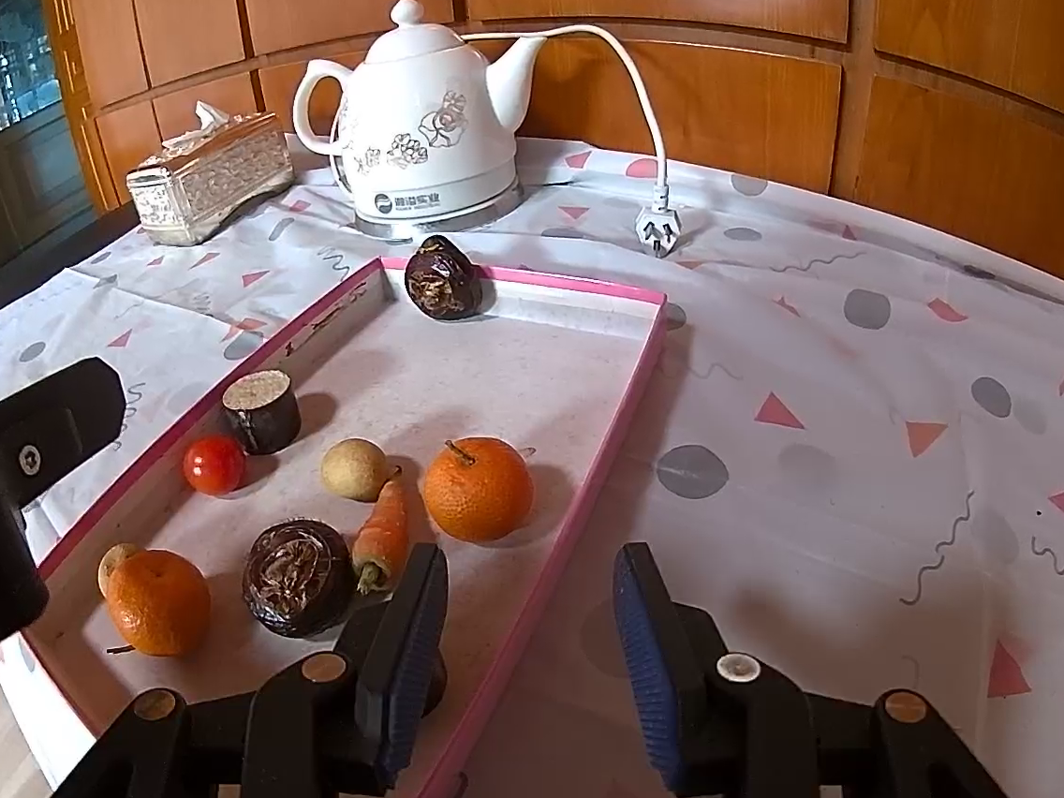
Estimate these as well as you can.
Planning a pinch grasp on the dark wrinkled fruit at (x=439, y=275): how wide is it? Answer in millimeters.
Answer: 48 mm
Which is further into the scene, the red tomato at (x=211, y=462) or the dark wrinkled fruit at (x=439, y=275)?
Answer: The dark wrinkled fruit
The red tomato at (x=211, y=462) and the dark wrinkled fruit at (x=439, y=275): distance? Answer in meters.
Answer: 0.16 m
